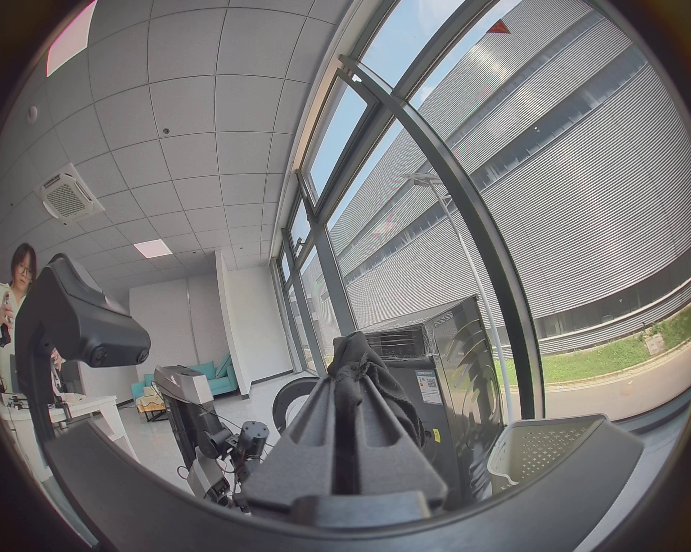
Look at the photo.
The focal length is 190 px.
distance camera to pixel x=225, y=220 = 293 centimeters
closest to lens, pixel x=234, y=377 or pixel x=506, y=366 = Pixel x=506, y=366
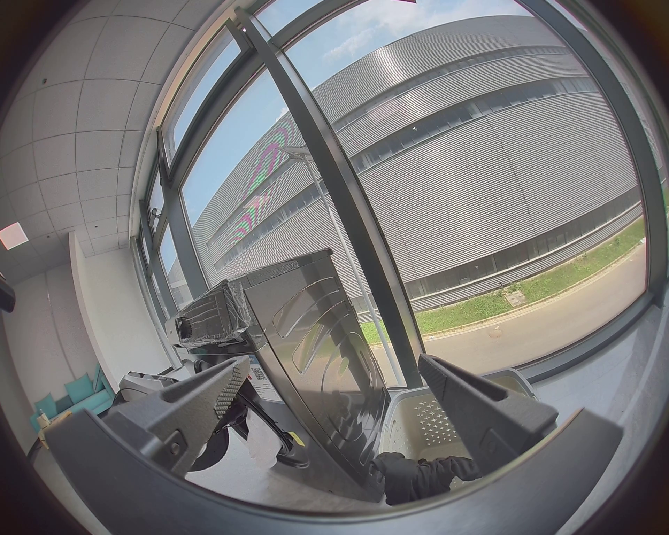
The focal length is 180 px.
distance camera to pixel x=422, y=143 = 53 centimeters
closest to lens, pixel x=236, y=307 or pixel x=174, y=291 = Pixel x=236, y=307
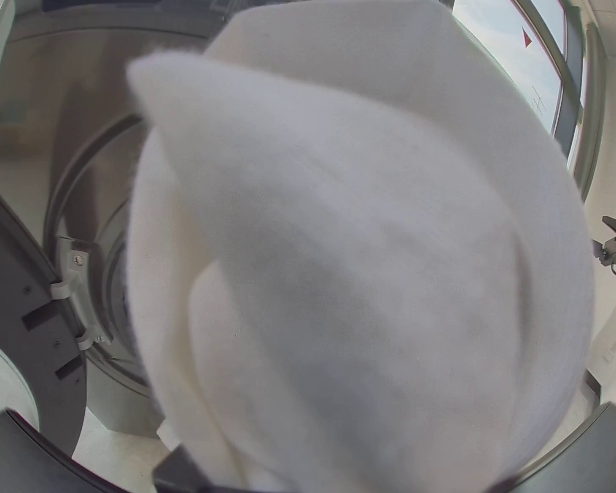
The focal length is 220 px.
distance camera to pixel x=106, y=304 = 18 centimeters
